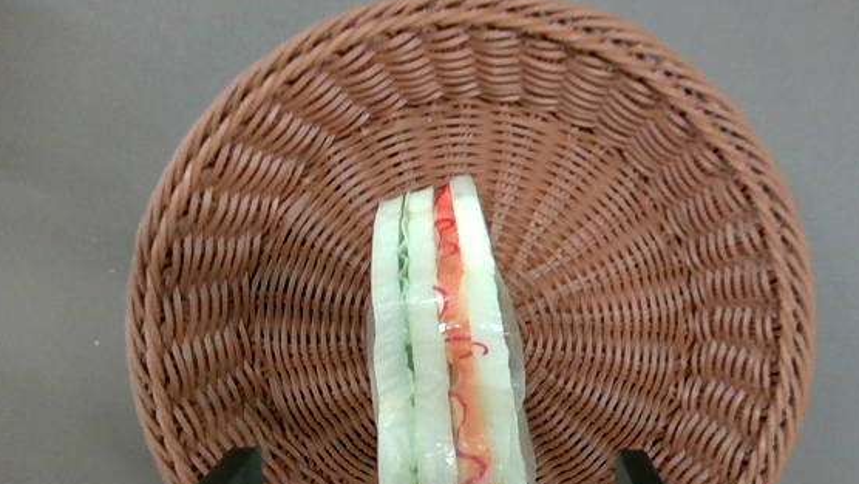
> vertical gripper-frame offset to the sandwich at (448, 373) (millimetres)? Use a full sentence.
The vertical component of the sandwich at (448, 373)'s offset from the gripper axis, in the wrist image, is 9mm up.
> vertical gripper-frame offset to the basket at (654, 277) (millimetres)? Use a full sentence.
The vertical component of the basket at (654, 277)'s offset from the gripper axis, in the wrist image, is 26mm up.
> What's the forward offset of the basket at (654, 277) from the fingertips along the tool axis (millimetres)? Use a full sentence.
The remaining forward travel before the fingers are even with the basket at (654, 277) is 134mm.
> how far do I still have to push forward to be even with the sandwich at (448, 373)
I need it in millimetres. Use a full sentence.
The along-axis distance from the fingertips to the sandwich at (448, 373) works out to 44mm.
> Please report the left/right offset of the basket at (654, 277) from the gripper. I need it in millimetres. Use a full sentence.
Taken left-right from the claw, the basket at (654, 277) is located 94mm right.
